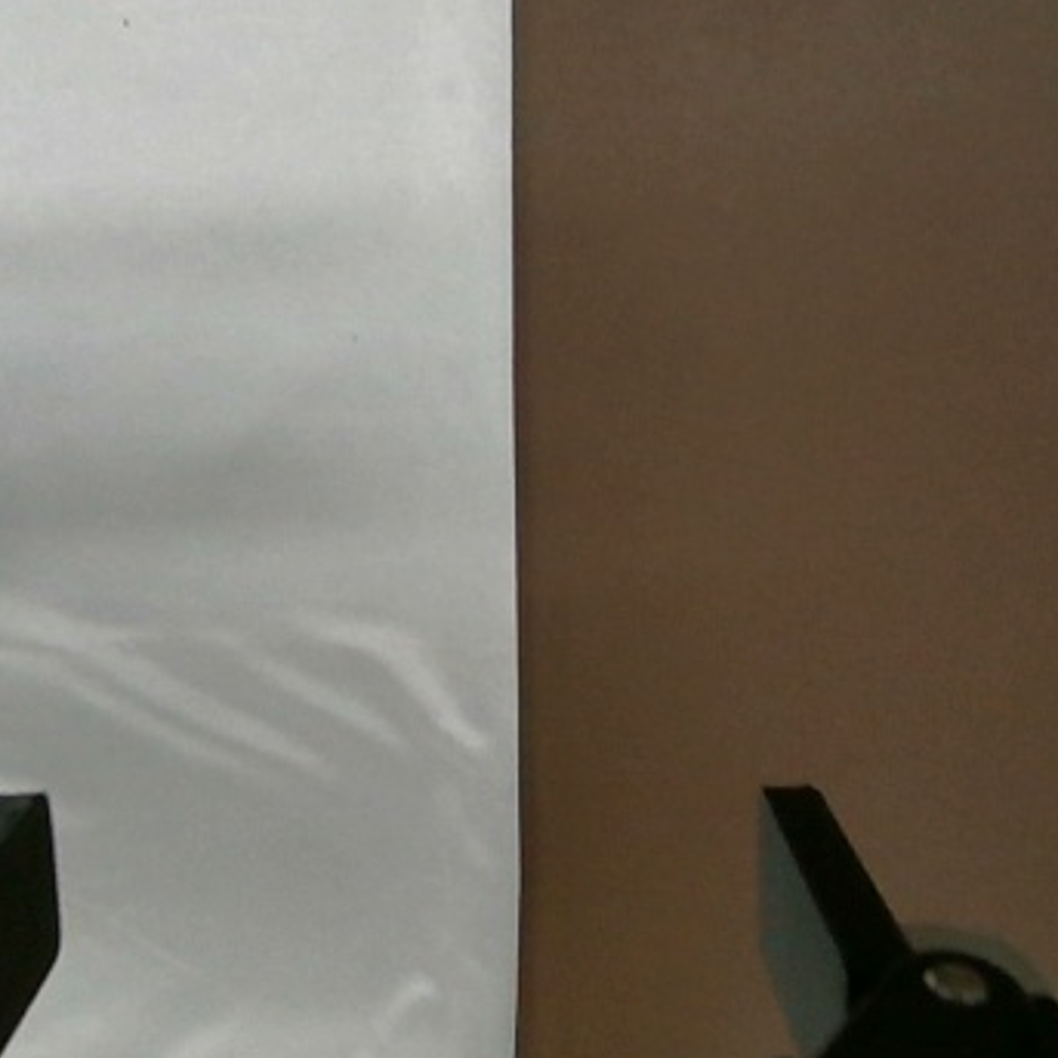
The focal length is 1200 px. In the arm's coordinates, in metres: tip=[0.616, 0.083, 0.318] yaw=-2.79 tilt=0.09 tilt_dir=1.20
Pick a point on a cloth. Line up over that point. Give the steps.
Cloth: pixel (4, 192)
Going straight down, the gripper lands at: (499, 372)
Gap right in the image: about -0.196 m
Gap up in the image: about 0.074 m
Image right, in the arm's axes = (cos(yaw), sin(yaw)) = (cos(-2.79), sin(-2.79)) = (-0.939, -0.344)
Image up, in the arm's axes = (-sin(yaw), cos(yaw)) = (0.344, -0.939)
Move = gap right * image right + gap up * image up = -0.196 * (-0.939, -0.344) + 0.074 * (0.344, -0.939) = (0.209, -0.002) m
Target = tip + move = (0.616, 0.083) + (0.209, -0.002) = (0.825, 0.081) m
Distance to move = sqrt(0.209^2 + (-0.002)^2) = 0.209 m
Lined up to begin with (within 0.02 m)? 0.209 >= 0.02, so no
